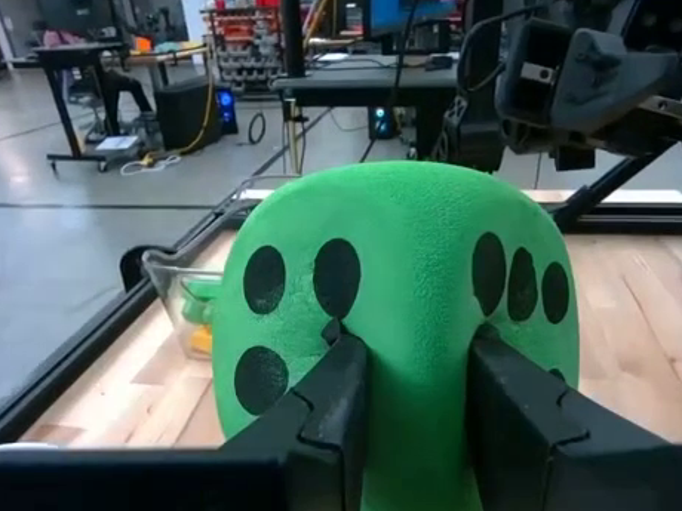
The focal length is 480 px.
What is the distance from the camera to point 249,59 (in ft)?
17.147

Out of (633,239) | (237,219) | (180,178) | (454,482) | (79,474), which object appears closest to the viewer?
(79,474)

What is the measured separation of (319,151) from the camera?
394.1 cm

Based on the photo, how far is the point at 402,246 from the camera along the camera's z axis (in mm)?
91

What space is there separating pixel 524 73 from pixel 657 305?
0.331 metres

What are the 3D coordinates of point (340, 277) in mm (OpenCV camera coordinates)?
(0, 5, 99)

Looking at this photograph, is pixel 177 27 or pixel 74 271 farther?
pixel 177 27

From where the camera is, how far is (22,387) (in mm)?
435

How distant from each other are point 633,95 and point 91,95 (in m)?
4.653

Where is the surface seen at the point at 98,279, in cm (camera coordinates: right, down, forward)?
(-124.0, 12.3, 253.1)

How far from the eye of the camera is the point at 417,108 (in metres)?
1.049

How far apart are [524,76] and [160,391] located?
1.267ft

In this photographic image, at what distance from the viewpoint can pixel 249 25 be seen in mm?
5101

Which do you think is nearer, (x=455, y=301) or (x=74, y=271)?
(x=455, y=301)

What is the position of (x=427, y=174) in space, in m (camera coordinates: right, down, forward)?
(0.018, -0.017, 0.098)

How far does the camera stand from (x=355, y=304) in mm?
96

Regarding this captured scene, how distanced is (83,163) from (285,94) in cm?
388.8

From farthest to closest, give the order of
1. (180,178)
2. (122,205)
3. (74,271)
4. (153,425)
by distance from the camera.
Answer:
1. (180,178)
2. (122,205)
3. (74,271)
4. (153,425)

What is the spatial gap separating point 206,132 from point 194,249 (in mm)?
4197

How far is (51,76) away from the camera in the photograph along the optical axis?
3716 millimetres

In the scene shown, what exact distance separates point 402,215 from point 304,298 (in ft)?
0.093

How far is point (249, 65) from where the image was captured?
206.37 inches

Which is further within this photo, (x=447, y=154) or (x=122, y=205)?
(x=122, y=205)
